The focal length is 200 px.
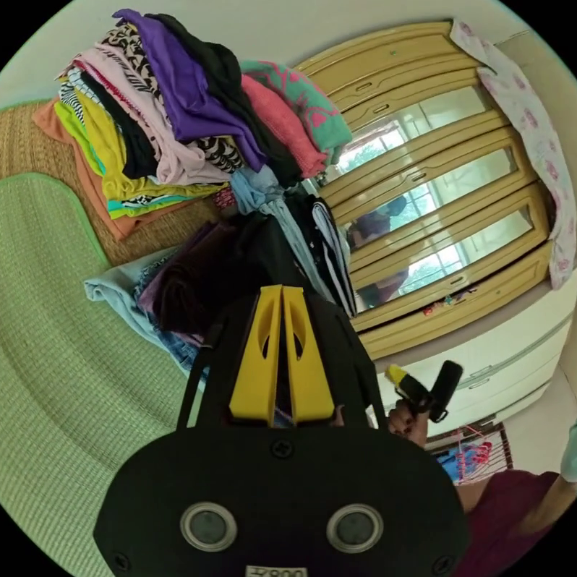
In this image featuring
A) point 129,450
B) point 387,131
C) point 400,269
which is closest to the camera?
point 129,450

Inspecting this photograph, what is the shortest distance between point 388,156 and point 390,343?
1690 mm

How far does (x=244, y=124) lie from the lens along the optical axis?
0.322 meters

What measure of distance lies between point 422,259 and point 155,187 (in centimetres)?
181.1

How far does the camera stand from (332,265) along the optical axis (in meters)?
0.840

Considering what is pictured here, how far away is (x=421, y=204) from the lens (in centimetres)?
131.5

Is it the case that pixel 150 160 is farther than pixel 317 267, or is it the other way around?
pixel 317 267

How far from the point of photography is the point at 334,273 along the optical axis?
84.6 centimetres

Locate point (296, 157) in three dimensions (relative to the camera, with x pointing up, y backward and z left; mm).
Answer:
(524, -720, -33)

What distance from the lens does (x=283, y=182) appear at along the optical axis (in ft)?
2.663

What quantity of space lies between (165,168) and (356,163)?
4.753ft

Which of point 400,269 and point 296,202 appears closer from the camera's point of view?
point 296,202

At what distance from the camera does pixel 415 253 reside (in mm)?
1473

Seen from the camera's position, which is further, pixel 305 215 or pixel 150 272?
pixel 305 215

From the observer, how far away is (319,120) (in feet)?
2.039

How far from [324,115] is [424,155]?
101.3cm

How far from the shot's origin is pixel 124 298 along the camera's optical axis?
12.94 inches

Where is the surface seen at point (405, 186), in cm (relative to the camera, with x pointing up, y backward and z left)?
(75.7, -125.6, -86.2)

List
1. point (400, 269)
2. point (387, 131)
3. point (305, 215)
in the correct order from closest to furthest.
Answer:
1. point (305, 215)
2. point (387, 131)
3. point (400, 269)

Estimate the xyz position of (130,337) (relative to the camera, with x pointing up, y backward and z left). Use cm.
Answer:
(-10.5, -35.8, 34.8)

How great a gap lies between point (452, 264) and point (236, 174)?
1.770 m

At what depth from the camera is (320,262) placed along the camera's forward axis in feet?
2.733

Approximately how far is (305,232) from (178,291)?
25.43 inches
